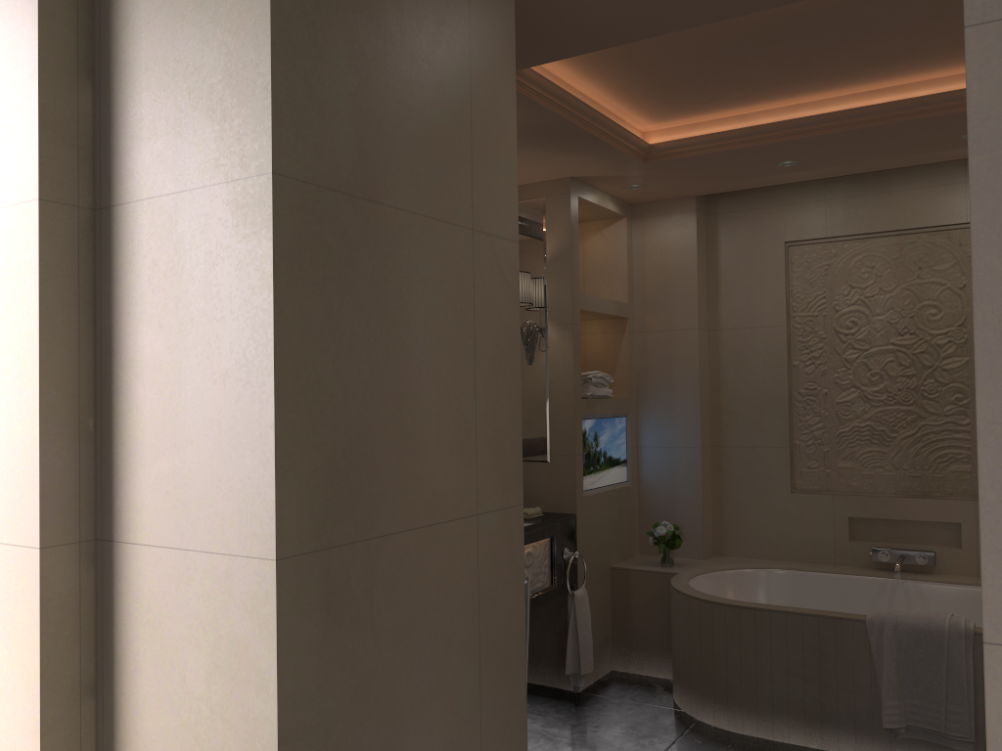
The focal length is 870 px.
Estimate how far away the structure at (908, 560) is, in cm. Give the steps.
Endpoints: (871, 559), (934, 563)
True span ~ 30.3 cm
Span in pixels = sqrt((934 - 871)**2 + (563 - 559)**2) = 63 px
Distance = focal length * true span / span in pixels = 870 * 30.3 / 63 = 418.4 cm
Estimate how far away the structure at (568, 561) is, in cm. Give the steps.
Endpoints: (565, 547), (571, 594)
True span ~ 22.4 cm
Span in pixels = sqrt((571 - 565)**2 + (594 - 547)**2) = 47 px
Distance = focal length * true span / span in pixels = 870 * 22.4 / 47 = 414.6 cm
